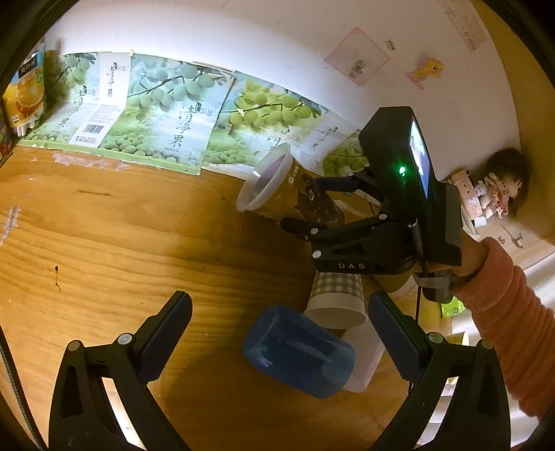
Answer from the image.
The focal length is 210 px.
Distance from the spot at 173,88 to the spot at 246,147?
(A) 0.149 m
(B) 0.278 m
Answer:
A
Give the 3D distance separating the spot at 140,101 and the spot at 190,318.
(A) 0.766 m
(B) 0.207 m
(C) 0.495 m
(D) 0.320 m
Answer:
D
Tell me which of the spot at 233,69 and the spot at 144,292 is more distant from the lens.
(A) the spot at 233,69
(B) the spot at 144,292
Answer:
A
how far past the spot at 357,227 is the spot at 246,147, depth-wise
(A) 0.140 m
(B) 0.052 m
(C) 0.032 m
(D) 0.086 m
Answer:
A
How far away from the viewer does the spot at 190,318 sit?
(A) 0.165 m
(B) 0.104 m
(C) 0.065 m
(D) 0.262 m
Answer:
B
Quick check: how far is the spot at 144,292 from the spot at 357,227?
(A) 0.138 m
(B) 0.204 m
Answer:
B
